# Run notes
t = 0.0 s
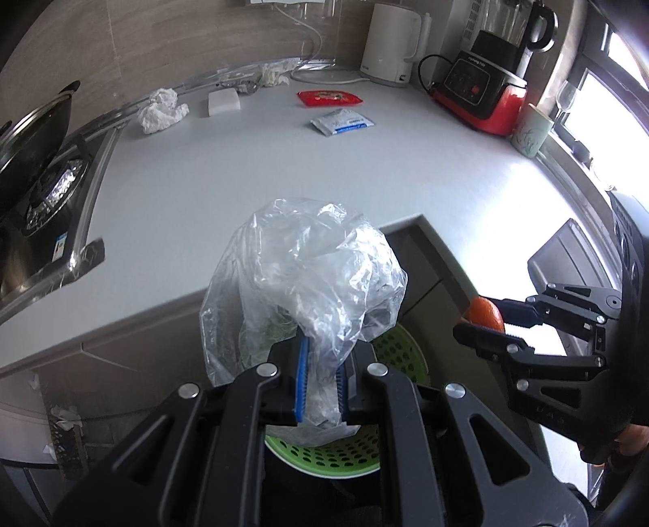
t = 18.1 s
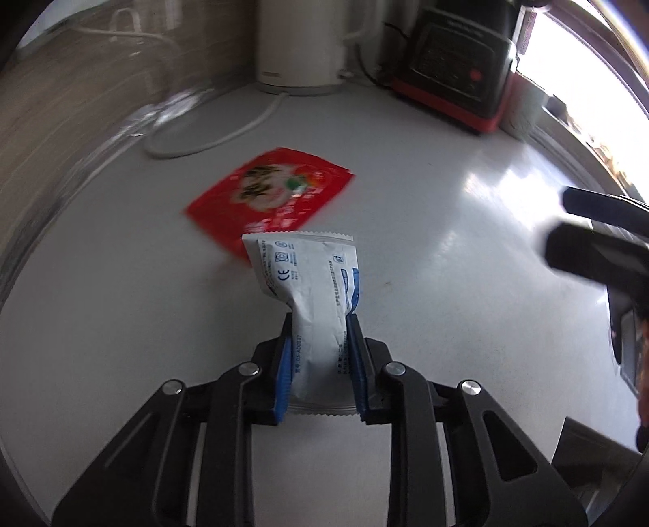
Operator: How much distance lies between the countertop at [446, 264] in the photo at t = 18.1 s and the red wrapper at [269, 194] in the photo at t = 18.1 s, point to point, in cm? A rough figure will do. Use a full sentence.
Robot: The Euclidean distance from the countertop at [446, 264] in the photo at t = 18.1 s to the red wrapper at [269, 194] in the photo at t = 18.1 s measures 14 centimetres.
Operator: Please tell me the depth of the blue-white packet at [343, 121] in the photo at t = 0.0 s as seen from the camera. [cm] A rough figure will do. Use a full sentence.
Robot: The blue-white packet at [343, 121] in the photo at t = 0.0 s lies at roughly 36 centimetres from the camera.
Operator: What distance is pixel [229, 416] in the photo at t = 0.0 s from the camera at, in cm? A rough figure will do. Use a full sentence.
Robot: Relative to the camera, pixel [229, 416] in the photo at t = 0.0 s sits at a depth of 5 centimetres.
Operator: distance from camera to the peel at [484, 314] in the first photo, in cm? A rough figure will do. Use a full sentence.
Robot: The distance between the lens and the peel at [484, 314] in the first photo is 14 centimetres.
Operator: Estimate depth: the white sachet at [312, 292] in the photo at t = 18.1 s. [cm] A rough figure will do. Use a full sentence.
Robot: Measured from the camera, the white sachet at [312, 292] in the photo at t = 18.1 s is 11 centimetres away.
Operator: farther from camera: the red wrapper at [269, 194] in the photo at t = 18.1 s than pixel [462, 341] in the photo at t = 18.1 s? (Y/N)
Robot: Y
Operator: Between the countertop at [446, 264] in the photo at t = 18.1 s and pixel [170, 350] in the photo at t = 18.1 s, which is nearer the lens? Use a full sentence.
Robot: Comparing how far pixel [170, 350] in the photo at t = 18.1 s and the countertop at [446, 264] in the photo at t = 18.1 s are from the camera, the nearer is pixel [170, 350] in the photo at t = 18.1 s.
